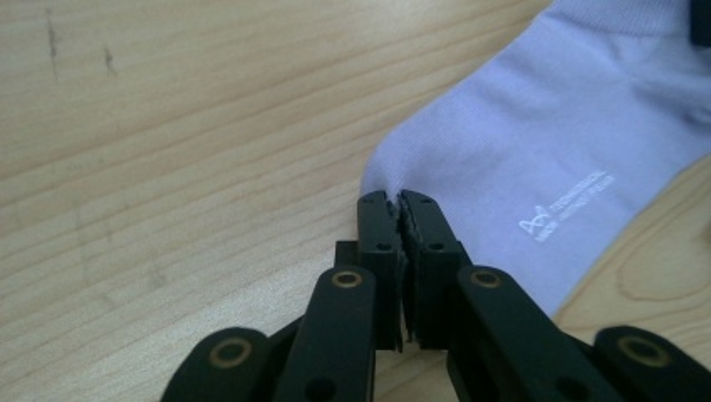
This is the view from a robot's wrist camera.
[INFO] distance from camera to the sock @ <535, 151> (mm): 135
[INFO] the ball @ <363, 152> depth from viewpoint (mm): Not visible.
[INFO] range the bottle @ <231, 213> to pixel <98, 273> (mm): Not in this picture.
